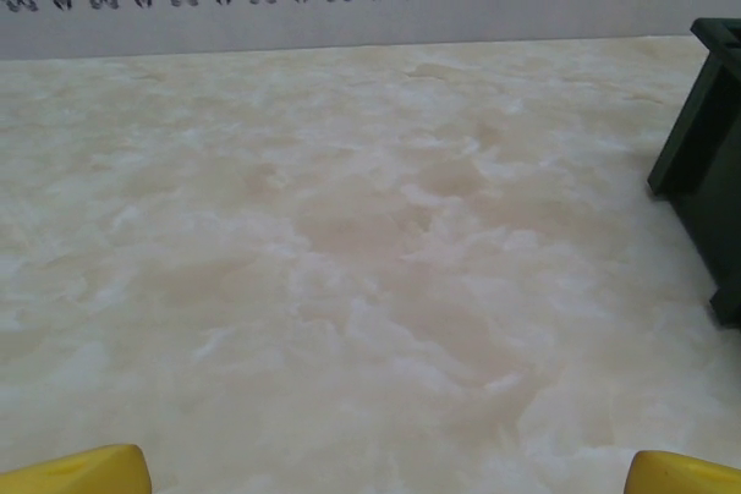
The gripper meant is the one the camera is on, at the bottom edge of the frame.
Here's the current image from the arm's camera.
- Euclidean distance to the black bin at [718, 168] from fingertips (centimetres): 21.6
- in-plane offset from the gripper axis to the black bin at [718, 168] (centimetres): right 15.0 / up 3.0
